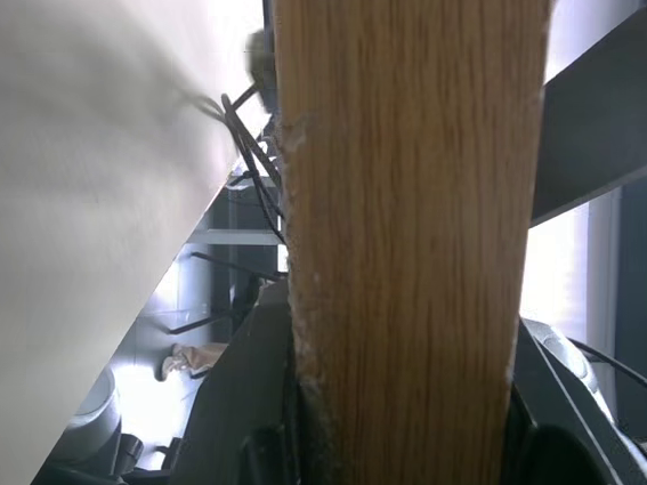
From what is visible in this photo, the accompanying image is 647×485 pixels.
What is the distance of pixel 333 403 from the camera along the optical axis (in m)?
0.061

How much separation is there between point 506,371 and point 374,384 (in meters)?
0.018

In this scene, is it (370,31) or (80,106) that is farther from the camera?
(80,106)

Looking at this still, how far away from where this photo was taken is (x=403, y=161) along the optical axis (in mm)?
58

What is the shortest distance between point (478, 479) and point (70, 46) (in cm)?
19.5

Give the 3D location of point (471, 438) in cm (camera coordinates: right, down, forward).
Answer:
(2.0, 2.7, 6.1)

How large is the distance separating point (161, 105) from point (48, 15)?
0.093 meters

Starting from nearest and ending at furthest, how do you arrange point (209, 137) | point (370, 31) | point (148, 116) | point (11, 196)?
point (370, 31), point (11, 196), point (148, 116), point (209, 137)

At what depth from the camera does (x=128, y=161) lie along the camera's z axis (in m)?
0.220

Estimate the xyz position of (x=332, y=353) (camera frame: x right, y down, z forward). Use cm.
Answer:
(0.1, 1.5, 6.0)

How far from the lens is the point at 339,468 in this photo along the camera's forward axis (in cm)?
6.2

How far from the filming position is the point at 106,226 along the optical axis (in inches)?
8.04

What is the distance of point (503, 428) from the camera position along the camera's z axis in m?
0.060

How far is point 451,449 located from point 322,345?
0.076 feet

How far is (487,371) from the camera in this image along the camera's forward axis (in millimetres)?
60

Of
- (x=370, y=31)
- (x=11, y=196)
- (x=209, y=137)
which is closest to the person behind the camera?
(x=370, y=31)

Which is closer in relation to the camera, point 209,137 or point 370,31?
point 370,31

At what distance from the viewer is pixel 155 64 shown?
24.1 centimetres

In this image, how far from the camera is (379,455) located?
6.2 centimetres

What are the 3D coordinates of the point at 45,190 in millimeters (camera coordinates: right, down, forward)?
(-103, -19, 164)

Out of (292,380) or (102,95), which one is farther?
(102,95)

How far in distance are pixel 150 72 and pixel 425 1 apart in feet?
0.704

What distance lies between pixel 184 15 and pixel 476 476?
11.56 inches
